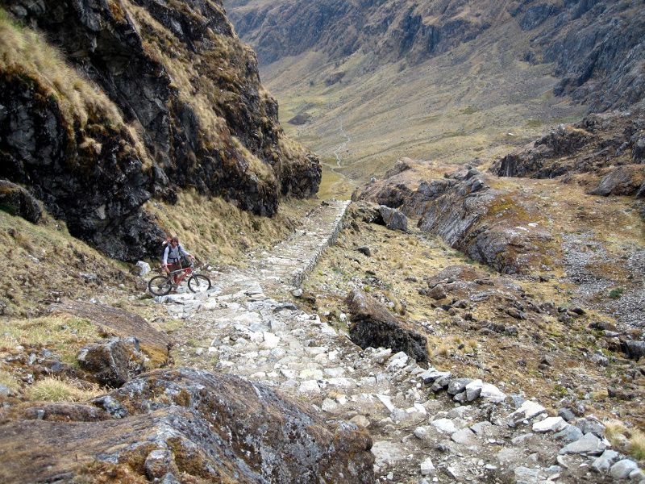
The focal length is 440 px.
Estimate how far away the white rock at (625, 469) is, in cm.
606.6
